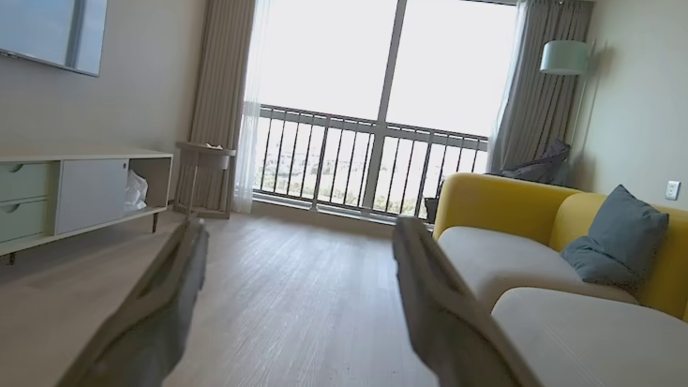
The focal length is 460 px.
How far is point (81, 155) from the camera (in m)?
1.869
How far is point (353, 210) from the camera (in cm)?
357.7
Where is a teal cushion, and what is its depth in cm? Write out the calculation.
Location: (611, 254)
Endpoints: (593, 282), (643, 203)
Size in the image = √((643 - 593)² + (282 - 203)²) = 93 px
Actual size ≈ 31.2 cm
Depth = focal length · actual size / size in the image = 460 · 31.2 / 93 = 154.3 cm
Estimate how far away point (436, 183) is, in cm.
347.1
